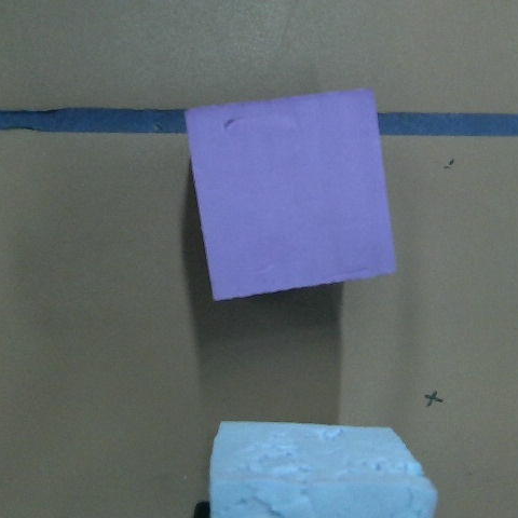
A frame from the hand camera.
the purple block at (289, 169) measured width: 5.9 cm
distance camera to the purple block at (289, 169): 15.6 cm
